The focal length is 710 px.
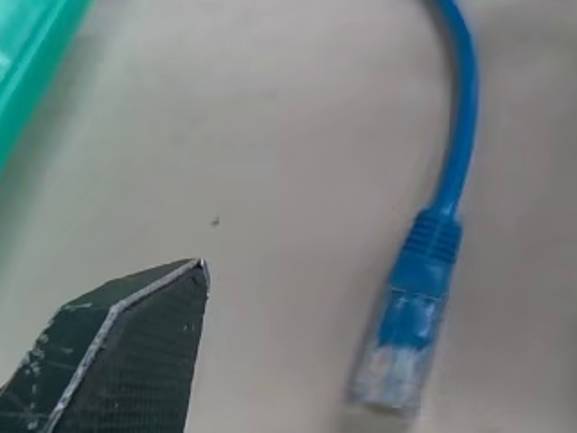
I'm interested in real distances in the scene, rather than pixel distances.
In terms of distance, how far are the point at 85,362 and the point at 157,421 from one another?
0.62 inches

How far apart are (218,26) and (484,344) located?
0.404ft

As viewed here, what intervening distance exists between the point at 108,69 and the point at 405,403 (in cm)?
12.5

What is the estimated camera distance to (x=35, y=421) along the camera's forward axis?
0.210 ft

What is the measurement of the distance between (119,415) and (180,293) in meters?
0.02

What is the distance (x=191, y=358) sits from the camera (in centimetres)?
9.4

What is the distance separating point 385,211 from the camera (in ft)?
0.47

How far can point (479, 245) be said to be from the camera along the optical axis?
13.3 centimetres

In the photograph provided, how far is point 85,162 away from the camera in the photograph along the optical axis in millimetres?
169

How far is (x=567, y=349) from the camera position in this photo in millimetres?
116

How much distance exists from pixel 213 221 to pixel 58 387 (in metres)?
0.08

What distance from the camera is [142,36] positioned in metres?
0.20

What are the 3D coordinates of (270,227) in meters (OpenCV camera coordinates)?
(-0.003, 0.002, 0.146)

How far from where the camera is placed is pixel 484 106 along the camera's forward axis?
0.526 ft

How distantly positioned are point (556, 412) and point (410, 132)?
0.07 m

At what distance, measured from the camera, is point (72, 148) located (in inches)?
6.84

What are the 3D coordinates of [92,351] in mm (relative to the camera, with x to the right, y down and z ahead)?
(-19, 13, 71)

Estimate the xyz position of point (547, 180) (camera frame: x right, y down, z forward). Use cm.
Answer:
(5.4, -0.8, 14.2)
